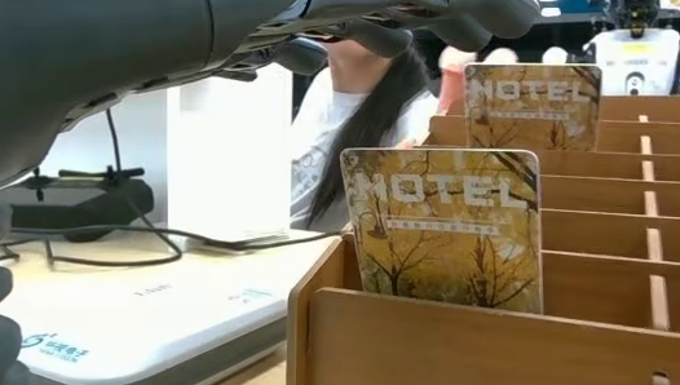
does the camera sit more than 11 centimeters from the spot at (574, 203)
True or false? True
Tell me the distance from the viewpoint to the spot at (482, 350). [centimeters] Close to 14.5 centimeters.
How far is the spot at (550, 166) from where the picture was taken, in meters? I'd estimate 0.223 meters.
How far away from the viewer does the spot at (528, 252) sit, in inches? It's 5.7 inches away.
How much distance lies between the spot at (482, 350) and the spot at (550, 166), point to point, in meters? Estimated: 0.106 meters.
